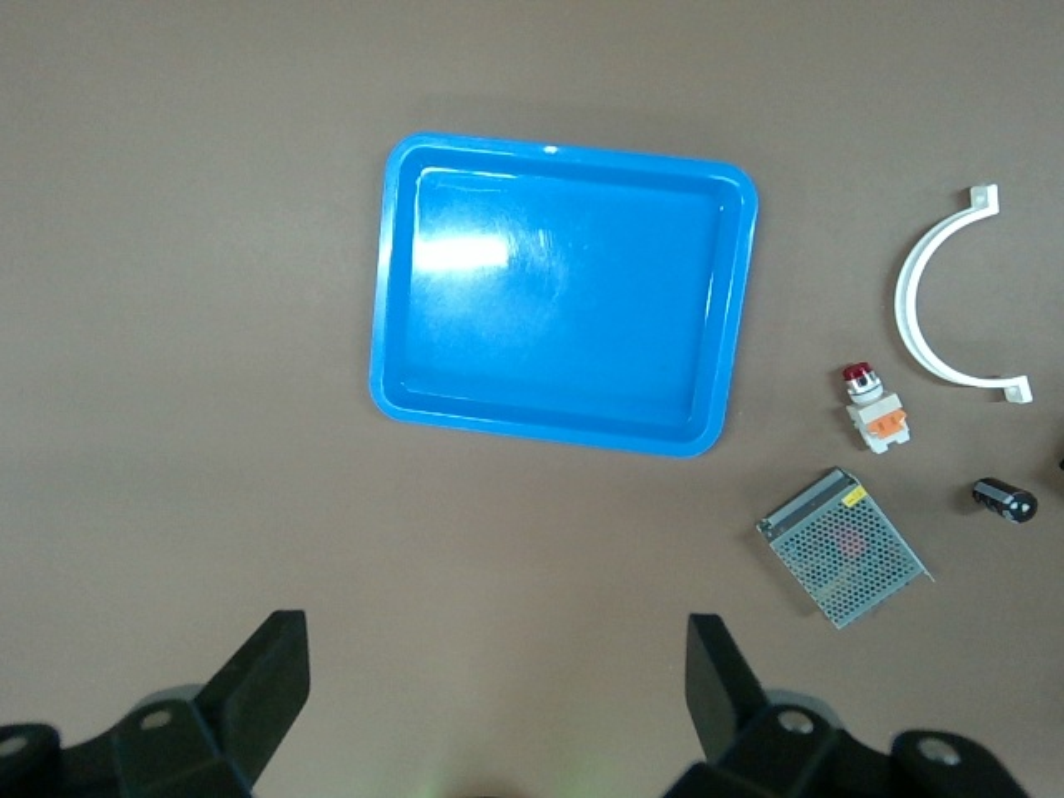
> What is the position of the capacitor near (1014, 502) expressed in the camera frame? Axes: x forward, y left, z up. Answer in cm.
[56.4, -42.2, -8.5]
